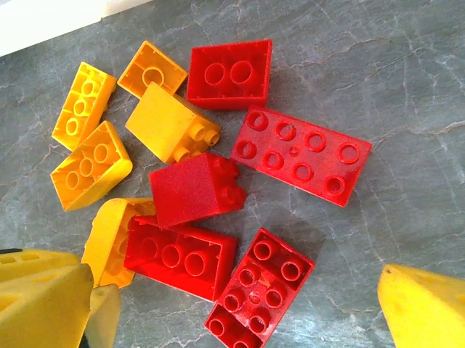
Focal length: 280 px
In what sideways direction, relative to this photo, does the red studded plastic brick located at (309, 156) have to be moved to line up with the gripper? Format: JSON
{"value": "left"}

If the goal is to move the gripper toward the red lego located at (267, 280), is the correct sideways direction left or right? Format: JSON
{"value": "right"}

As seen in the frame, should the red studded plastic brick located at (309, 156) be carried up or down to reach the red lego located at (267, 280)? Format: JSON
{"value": "down"}

